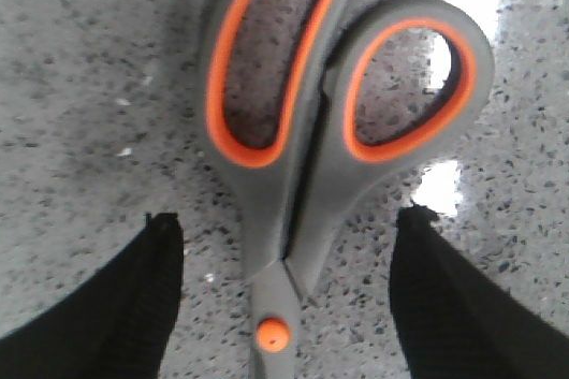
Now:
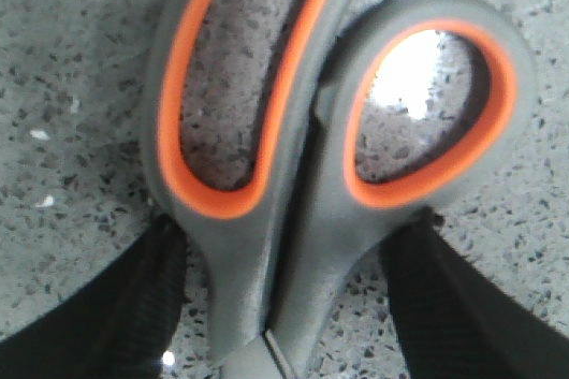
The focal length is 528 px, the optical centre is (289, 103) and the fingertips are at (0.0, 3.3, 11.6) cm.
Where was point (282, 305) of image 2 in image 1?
[297, 238]
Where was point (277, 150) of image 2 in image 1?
[293, 118]
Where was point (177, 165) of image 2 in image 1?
[220, 128]
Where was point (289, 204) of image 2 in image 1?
[304, 158]
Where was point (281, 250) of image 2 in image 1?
[297, 194]
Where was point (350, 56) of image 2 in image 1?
[349, 46]
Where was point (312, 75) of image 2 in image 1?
[321, 60]
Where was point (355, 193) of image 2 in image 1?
[354, 152]
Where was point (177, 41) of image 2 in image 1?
[223, 33]
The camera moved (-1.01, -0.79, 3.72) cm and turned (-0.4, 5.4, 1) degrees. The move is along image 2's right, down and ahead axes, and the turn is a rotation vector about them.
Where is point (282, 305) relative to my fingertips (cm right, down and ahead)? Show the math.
Same point in image 1: (297, 238)
Lens distortion: small
Corrected for the turn = (297, 238) rotated by (0.4, -5.4, -1) degrees = (250, 235)
Shift in y = 235 - 305 = -70 px
Pixels from centre = 235 - 103 = 132 px
Depth = (focal length * move down - pixels from centre * move ahead) / shift = (528 * (-0.79) - 132 * 3.72) / (-70) = (-417.12 - 491.04) / (-70) = -908.16 / (-70) = 13.0 cm
Right of the camera = (x - centre x) * depth / focal length = (282 - 289) * 13.0 / 528 = -0.2 cm
Down from the camera = (y - centre y) * depth / focal length = (305 - 103) * 13.0 / 528 = 5.0 cm
From the fingertips = (right, down, depth) - fingertips = (-0.2, 5.0, 13.0) - (0.0, 3.3, 11.6) = (-0.2, 1.7, 1.4) cm
If I closed now, would that point be between the fingertips? no
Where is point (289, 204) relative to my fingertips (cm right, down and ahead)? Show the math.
Same point in image 1: (304, 158)
Lens distortion: small
Corrected for the turn = (304, 158) rotated by (0.4, -5.4, -1) degrees = (255, 155)
Shift in y = 155 - 204 = -49 px
Pixels from centre = 155 - 103 = 52 px
Depth = (focal length * move down - pixels from centre * move ahead) / shift = (528 * (-0.79) - 52 * 3.72) / (-49) = (-417.12 - 193.44) / (-49) = -610.56 / (-49) = 12.5 cm
Right of the camera = (x - centre x) * depth / focal length = (289 - 289) * 12.5 / 528 = 0.0 cm
Down from the camera = (y - centre y) * depth / focal length = (204 - 103) * 12.5 / 528 = 2.4 cm
From the fingertips = (right, down, depth) - fingertips = (0.0, 2.4, 12.5) - (0.0, 3.3, 11.6) = (0.0, -0.9, 0.9) cm
If I closed now, would that point be between the fingertips? maybe
